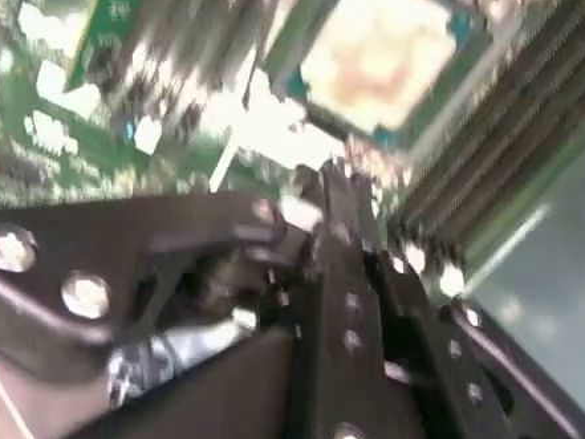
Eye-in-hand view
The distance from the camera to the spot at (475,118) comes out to 7.8 inches.
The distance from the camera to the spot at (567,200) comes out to 7.9 inches.
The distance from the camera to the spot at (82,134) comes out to 8.1 inches.
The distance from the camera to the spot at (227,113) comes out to 7.8 inches.
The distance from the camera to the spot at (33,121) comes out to 8.0 inches.
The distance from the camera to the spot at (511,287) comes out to 8.2 inches.
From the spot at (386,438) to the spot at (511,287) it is 6.3 inches.
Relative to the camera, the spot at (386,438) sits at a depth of 2.6 inches.
